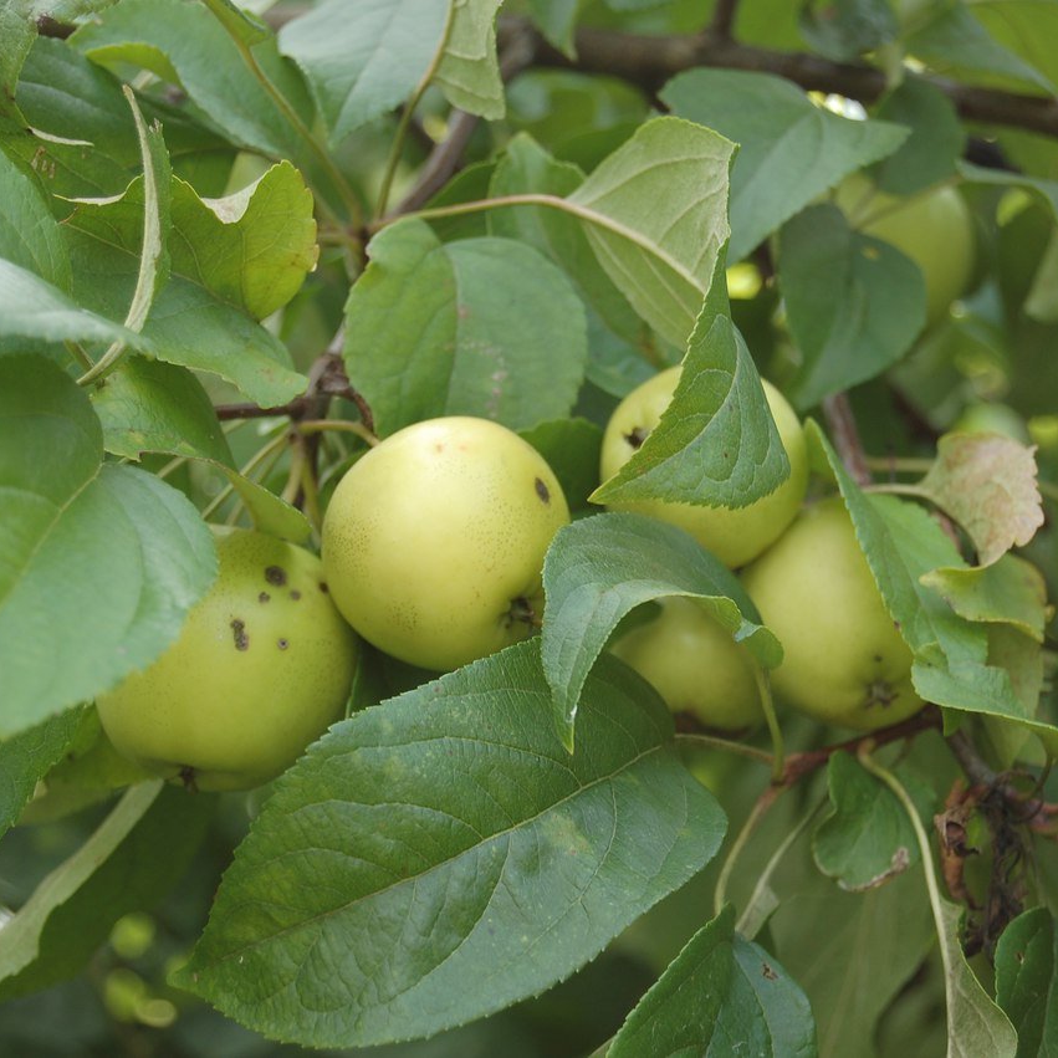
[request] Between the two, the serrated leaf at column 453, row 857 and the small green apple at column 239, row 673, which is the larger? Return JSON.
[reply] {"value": "serrated leaf"}
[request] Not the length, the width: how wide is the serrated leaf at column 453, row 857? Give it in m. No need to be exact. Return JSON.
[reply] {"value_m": 0.05}
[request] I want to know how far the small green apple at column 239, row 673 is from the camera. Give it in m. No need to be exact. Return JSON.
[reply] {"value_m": 0.34}
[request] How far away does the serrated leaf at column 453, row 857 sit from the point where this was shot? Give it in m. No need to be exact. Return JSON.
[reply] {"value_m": 0.32}
